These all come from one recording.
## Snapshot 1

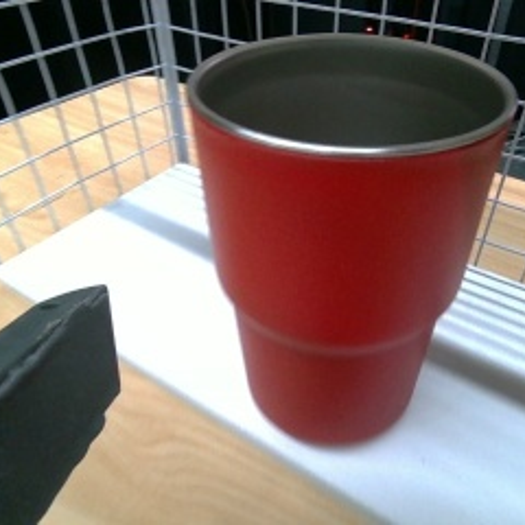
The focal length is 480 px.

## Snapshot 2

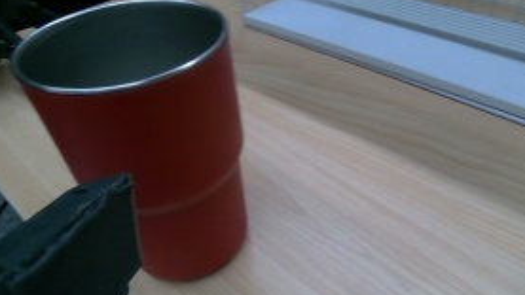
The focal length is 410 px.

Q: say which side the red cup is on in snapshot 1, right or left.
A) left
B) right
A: B)
